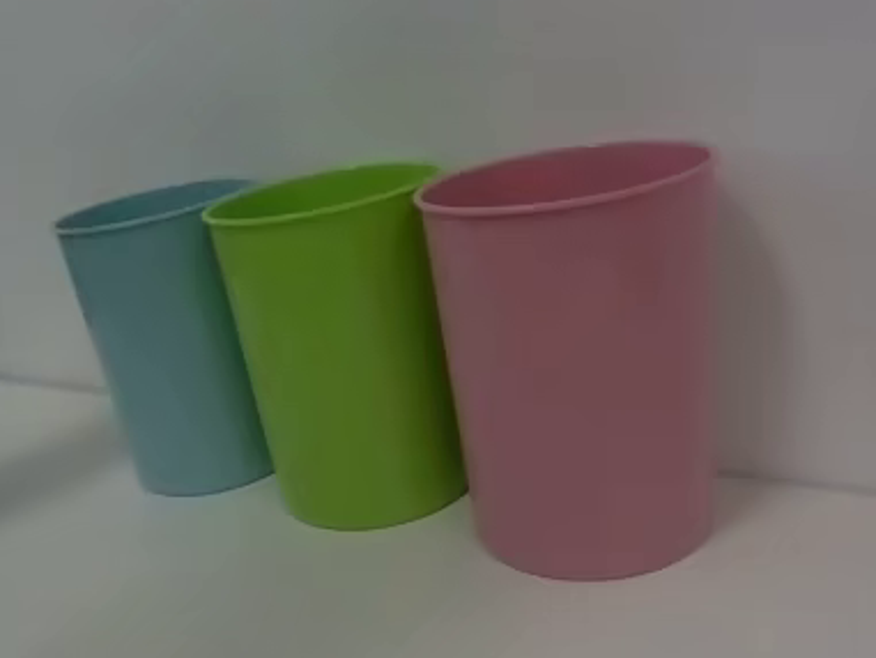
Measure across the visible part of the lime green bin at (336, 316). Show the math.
Actual size ≈ 24.7 cm
Edge pixels: (315, 176), (395, 524)
Size in the image = √((395 - 315)² + (524 - 176)²) = 357 px
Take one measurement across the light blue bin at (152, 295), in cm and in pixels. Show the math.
Actual size ≈ 24.0 cm
Edge pixels: (150, 192), (175, 492)
Size in the image = √((175 - 150)² + (492 - 192)²) = 301 px
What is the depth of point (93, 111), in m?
0.760
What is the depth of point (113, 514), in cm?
70.6
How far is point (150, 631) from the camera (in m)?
0.554
